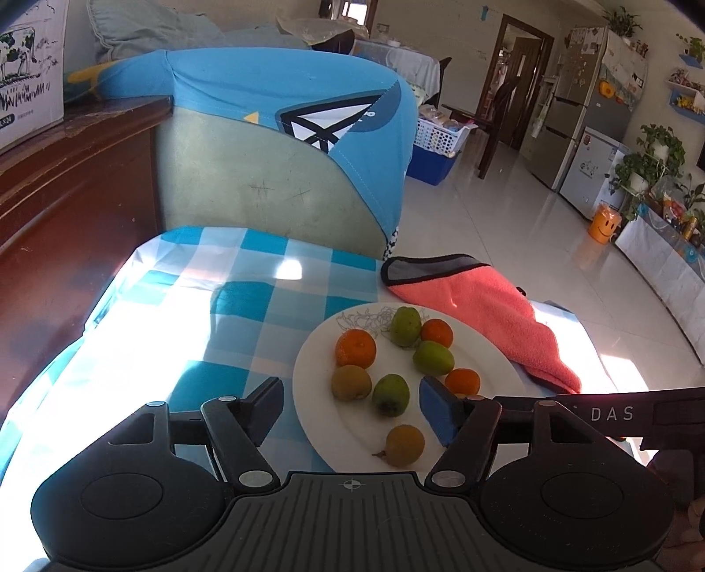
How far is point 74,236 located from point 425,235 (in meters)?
1.15

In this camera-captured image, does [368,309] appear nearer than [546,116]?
Yes

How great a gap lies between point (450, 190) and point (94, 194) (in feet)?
5.71

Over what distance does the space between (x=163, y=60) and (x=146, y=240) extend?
23.0 cm

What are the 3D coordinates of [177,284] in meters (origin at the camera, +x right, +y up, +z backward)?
(-0.187, 0.021, -0.314)

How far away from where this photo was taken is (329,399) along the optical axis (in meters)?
0.23

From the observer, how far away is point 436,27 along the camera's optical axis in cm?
307.6

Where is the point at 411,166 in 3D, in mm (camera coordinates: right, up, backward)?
(317, 749, -1662)

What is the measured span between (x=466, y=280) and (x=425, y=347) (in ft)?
0.45

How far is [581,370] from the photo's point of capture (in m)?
0.32

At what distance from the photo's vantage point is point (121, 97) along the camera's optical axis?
27.4 cm

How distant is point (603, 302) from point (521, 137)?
10.706 ft

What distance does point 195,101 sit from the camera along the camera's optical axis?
293mm

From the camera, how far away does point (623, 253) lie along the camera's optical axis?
5.884 feet

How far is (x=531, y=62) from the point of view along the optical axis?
3.17 meters

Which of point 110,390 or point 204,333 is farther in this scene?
point 204,333

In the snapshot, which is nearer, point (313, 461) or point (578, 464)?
point (578, 464)

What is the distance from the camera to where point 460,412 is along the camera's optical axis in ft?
0.33

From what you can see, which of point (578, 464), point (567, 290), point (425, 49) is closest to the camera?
point (578, 464)

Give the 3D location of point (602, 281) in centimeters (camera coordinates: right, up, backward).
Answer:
(130.6, 11.7, -136.6)

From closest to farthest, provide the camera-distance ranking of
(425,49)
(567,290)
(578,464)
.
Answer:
1. (578,464)
2. (567,290)
3. (425,49)

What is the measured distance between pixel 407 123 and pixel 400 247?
0.79m

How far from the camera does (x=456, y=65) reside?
3.40 meters
